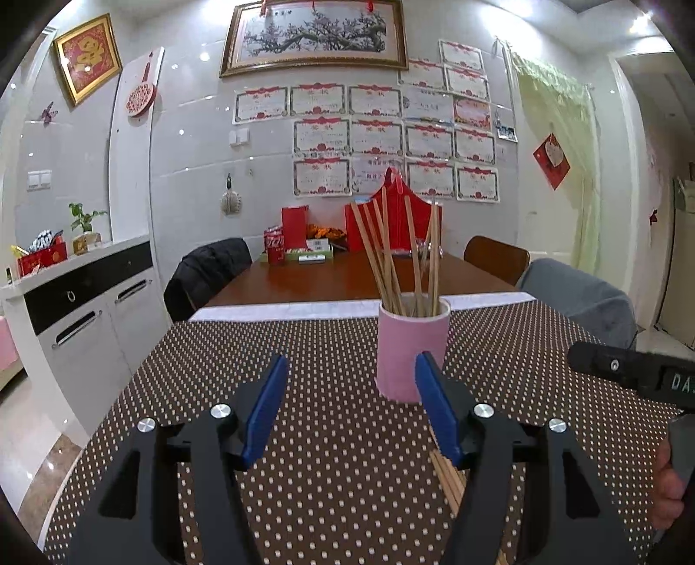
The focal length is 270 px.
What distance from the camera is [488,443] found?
0.058 meters

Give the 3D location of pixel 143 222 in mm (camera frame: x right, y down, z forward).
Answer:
(-1151, -382, 1127)

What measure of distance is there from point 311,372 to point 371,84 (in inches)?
52.93

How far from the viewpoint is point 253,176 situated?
1.156m

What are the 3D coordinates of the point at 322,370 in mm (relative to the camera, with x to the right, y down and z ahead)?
(-38, 110, 358)

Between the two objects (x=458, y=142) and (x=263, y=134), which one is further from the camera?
(x=458, y=142)

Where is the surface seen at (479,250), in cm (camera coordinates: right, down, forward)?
(58.9, -18.4, 110.7)

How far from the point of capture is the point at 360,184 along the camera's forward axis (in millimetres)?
1216

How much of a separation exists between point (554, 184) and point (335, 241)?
64.82 inches

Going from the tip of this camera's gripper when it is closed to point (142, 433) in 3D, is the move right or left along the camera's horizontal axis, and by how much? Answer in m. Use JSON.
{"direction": "left", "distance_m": 0.062}

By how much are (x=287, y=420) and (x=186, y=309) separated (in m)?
0.589

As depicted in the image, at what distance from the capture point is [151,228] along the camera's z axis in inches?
45.58

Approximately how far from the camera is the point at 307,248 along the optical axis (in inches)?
42.68

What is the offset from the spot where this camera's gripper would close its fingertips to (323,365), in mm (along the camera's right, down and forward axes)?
(-37, 71, 239)

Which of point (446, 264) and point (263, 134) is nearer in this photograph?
point (446, 264)

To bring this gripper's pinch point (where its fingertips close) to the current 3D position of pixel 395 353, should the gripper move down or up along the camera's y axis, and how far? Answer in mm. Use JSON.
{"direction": "down", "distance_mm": 31}

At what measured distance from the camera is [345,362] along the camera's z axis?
37.4cm

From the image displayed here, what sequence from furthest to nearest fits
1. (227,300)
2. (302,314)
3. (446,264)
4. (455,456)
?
1. (446,264)
2. (227,300)
3. (302,314)
4. (455,456)

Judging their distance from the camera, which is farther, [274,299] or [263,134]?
[263,134]

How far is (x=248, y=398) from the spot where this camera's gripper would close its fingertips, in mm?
60

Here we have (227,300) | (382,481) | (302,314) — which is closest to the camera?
(382,481)

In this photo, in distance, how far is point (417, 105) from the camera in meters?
1.098

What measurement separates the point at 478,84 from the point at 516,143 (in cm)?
41.9

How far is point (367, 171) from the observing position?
1.199 m

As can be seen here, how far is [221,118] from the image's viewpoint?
1031mm

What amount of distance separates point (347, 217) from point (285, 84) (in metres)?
0.780

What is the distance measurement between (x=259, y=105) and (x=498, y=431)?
144.8 centimetres
